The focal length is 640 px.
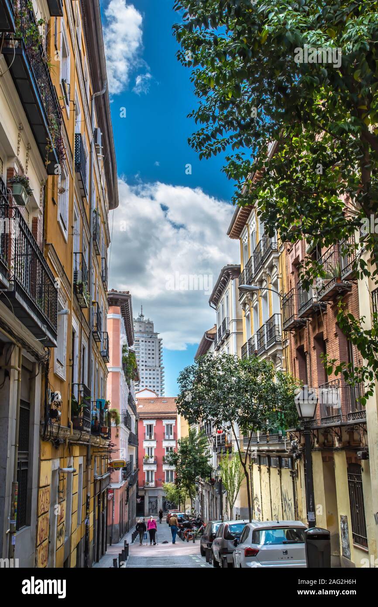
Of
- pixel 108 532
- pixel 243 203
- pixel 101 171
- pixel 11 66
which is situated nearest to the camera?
pixel 11 66

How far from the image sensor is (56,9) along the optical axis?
12484 mm

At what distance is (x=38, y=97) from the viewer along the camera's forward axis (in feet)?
29.7

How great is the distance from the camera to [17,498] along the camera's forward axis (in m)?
9.66

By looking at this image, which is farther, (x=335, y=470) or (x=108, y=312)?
(x=108, y=312)

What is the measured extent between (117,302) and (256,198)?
34153 millimetres

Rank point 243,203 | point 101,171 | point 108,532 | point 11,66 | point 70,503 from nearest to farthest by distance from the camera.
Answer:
point 11,66 < point 243,203 < point 70,503 < point 101,171 < point 108,532

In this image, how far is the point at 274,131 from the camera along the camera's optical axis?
10633 mm

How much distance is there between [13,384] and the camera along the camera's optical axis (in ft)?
29.4

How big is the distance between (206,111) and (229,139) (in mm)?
681

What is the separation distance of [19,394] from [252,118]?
584 centimetres

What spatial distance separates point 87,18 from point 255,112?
46.3ft

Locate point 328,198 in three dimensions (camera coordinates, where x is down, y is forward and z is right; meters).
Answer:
(-1.83, 11.17, 2.42)

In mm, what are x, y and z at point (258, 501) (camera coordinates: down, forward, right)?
(10195, 33094, 3563)

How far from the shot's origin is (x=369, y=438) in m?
15.7

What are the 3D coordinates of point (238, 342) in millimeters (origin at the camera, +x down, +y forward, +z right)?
(2658, 43719, 3401)

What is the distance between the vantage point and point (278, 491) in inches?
1106

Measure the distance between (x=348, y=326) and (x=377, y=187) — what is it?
2335mm

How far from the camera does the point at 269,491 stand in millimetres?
30047

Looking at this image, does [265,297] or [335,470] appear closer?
[335,470]

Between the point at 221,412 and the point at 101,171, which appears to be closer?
the point at 221,412

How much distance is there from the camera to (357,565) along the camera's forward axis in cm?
1712

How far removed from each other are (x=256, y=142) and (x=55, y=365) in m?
5.97
